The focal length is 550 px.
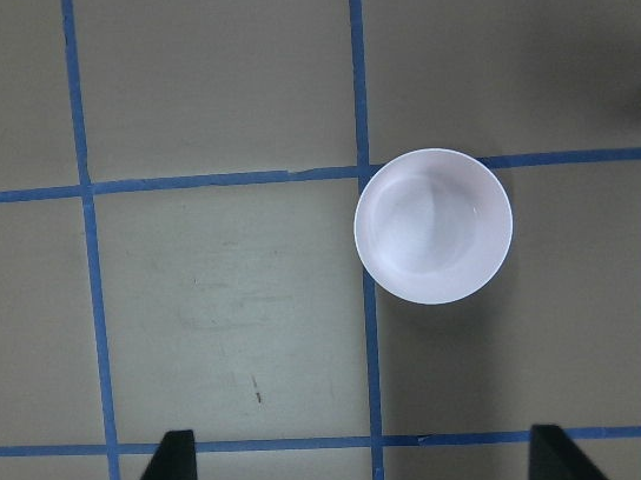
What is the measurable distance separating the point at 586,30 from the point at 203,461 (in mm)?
492

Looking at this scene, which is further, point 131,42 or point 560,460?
point 131,42

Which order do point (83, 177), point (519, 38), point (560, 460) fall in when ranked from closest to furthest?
point (560, 460)
point (519, 38)
point (83, 177)

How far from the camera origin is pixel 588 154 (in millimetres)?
446

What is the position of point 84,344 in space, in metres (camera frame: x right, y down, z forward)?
(-0.212, 0.094, 0.489)

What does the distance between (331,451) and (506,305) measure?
20.0 cm

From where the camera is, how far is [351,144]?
0.46 metres

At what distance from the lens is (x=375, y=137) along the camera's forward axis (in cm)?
45.4

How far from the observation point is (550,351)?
466 mm

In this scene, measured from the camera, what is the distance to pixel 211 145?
463 mm

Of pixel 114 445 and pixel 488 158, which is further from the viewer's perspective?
pixel 114 445

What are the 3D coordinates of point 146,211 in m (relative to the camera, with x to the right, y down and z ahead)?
(-0.151, -0.025, 0.472)

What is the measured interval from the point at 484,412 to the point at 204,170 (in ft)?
1.05

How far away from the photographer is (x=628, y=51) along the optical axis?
435 millimetres

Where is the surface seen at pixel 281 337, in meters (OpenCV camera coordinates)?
(-0.035, 0.085, 0.478)

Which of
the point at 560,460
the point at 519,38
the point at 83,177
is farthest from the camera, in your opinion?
the point at 83,177

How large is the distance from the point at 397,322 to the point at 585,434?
0.622 ft

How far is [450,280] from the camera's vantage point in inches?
17.50

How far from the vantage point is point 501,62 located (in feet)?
1.45

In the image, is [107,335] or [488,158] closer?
[488,158]

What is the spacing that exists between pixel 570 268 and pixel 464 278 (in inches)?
3.79

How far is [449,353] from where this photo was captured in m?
0.47

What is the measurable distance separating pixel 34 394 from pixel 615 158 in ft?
1.79
